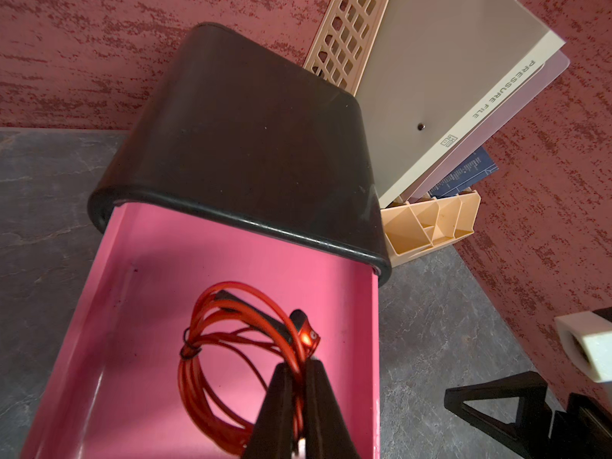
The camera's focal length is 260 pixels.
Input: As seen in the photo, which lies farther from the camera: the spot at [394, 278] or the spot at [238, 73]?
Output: The spot at [394, 278].
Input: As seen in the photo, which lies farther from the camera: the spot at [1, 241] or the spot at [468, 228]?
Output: The spot at [468, 228].
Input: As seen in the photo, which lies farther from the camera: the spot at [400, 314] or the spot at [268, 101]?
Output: The spot at [400, 314].
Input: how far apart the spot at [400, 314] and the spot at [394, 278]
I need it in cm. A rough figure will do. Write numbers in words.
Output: Six centimetres.
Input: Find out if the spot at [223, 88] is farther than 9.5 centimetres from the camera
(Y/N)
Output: Y.
